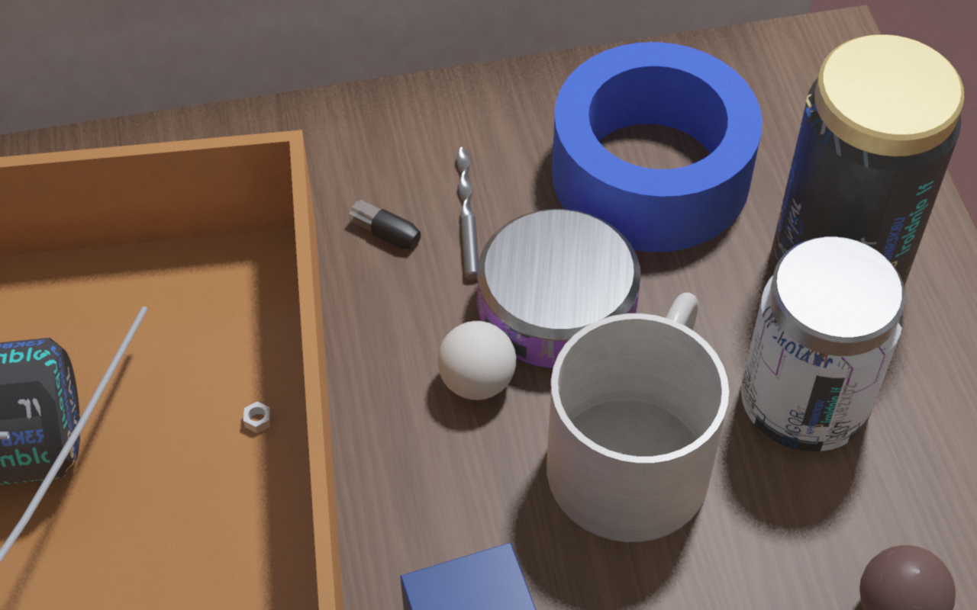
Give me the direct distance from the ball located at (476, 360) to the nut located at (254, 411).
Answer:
117mm
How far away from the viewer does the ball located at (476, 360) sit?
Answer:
785mm
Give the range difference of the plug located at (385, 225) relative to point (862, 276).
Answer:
129mm
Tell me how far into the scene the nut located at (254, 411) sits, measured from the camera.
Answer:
803mm
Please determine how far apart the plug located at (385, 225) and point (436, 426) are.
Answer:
124mm
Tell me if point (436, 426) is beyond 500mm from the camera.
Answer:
yes
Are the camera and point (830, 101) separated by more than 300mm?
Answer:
yes
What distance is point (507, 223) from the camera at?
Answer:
840mm
